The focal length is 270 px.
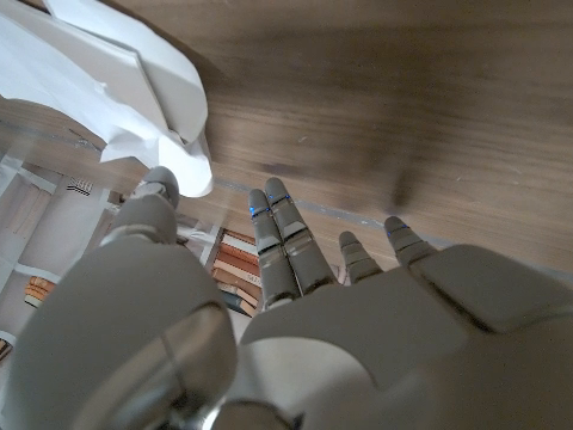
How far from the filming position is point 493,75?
0.088 m

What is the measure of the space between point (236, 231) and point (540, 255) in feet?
1.450

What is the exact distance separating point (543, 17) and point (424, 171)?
0.256ft

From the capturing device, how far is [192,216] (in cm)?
56.2

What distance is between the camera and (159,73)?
0.438ft

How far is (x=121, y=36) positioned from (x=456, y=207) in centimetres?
20.0

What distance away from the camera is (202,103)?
5.51 inches

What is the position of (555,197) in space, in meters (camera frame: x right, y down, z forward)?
(0.125, -0.007, 0.129)

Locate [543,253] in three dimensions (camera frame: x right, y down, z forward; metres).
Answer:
(0.169, 0.024, 0.181)

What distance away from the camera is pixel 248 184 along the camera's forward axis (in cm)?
25.7

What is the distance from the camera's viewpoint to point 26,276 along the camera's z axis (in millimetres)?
663

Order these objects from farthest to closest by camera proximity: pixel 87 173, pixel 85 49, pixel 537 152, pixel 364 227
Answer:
pixel 87 173
pixel 364 227
pixel 85 49
pixel 537 152

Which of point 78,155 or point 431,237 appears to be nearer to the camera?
point 431,237

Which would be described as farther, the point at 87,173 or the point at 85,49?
the point at 87,173

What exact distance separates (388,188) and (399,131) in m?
0.055

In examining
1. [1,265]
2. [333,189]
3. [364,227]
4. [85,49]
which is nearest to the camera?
[85,49]

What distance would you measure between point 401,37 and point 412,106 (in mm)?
29

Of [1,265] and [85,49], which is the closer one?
[85,49]

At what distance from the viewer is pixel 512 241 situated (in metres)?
0.182

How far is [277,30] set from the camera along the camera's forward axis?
0.098 m

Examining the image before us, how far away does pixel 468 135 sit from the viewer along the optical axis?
0.369 ft

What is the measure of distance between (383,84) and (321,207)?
0.148 metres

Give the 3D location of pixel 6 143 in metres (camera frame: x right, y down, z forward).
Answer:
(-0.596, -0.139, 0.547)
